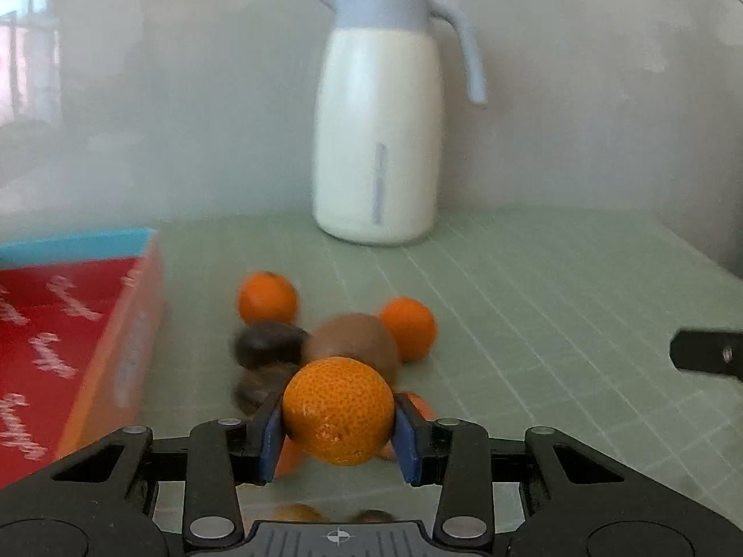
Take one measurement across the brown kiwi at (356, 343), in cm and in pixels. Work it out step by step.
True size: about 4.3 cm
Endpoints: (312, 331), (397, 355)
Apparent size = sqrt((397 - 312)^2 + (355 - 331)^2) = 88 px
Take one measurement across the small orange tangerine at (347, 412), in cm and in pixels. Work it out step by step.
True size: about 3.3 cm
Endpoints: (282, 398), (393, 422)
Apparent size = sqrt((393 - 282)^2 + (422 - 398)^2) = 114 px
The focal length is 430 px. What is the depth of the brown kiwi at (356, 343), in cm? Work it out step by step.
Depth = focal length * true size / apparent size = 430 * 4.3 / 88 = 21.0 cm
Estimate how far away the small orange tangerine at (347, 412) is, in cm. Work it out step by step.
Depth = focal length * true size / apparent size = 430 * 3.3 / 114 = 12.4 cm
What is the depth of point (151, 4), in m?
0.371
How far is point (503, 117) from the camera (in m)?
0.500
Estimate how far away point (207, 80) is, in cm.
42.9
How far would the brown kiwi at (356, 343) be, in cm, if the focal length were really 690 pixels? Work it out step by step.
Depth = focal length * true size / apparent size = 690 * 4.3 / 88 = 33.7 cm
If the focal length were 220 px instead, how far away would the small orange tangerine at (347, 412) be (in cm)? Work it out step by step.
Depth = focal length * true size / apparent size = 220 * 3.3 / 114 = 6.4 cm
